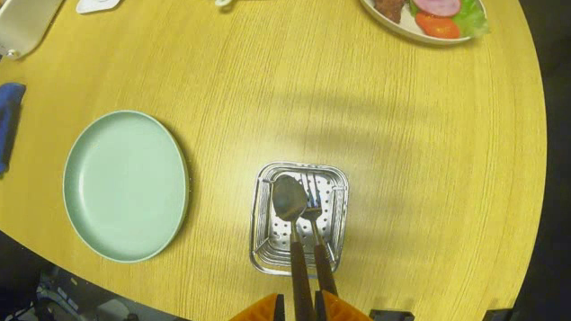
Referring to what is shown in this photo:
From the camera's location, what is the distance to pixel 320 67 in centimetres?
35.1

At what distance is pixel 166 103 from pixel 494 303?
21.27 inches

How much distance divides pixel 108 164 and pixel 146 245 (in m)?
0.137

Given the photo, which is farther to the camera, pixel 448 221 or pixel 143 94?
pixel 143 94

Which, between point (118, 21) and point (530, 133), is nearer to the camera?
point (530, 133)

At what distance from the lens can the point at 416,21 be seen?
0.333 metres

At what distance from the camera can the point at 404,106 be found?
0.333m

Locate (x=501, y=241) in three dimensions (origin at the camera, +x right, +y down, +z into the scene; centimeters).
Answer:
(27.8, 11.3, 29.1)

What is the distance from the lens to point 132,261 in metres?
0.307

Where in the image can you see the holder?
[333, 184]

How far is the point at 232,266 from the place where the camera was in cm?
32.3

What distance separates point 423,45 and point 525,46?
21.0 cm

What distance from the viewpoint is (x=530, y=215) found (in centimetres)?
29.1

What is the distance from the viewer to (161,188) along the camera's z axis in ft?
1.117

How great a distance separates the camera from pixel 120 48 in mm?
393

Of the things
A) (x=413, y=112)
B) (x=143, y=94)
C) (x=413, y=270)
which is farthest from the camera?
(x=143, y=94)

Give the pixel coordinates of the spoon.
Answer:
(290, 207)

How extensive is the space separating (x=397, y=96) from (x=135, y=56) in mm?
382

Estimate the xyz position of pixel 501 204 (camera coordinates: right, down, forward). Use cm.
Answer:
(27.6, 5.9, 30.0)
